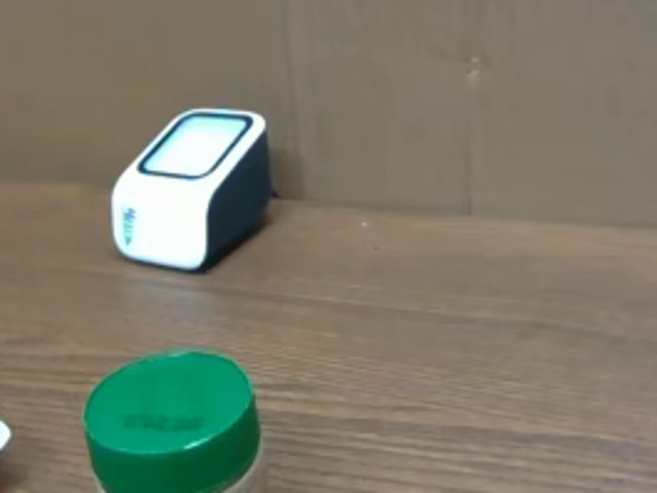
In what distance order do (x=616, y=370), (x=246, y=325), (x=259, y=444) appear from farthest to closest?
1. (x=246, y=325)
2. (x=616, y=370)
3. (x=259, y=444)

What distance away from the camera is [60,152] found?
0.807m

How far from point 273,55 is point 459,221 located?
20.4 centimetres

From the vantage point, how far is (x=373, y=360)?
47.2 cm

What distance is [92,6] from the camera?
71.8 cm

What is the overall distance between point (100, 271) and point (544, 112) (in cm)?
35.4

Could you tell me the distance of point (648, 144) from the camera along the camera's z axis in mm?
584

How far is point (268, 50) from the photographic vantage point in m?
0.665

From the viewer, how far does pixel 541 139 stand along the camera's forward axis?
2.004 ft

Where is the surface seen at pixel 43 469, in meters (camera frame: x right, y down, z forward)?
(-0.146, 0.114, 0.402)

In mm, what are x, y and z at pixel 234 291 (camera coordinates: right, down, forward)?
(-67, 31, 563)

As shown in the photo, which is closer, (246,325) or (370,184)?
(246,325)

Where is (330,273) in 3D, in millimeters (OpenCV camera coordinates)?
(1, 19, 575)

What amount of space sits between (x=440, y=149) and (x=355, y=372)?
0.801 ft

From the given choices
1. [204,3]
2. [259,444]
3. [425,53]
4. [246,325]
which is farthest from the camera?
[204,3]

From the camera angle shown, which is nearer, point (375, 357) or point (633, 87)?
point (375, 357)

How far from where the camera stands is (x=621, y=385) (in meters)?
0.434

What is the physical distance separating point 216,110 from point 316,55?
3.61 inches

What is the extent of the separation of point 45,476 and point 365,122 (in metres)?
0.380

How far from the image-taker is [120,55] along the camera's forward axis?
2.386 feet

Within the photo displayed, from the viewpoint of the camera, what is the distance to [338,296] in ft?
1.798

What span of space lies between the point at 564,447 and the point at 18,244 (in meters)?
0.482
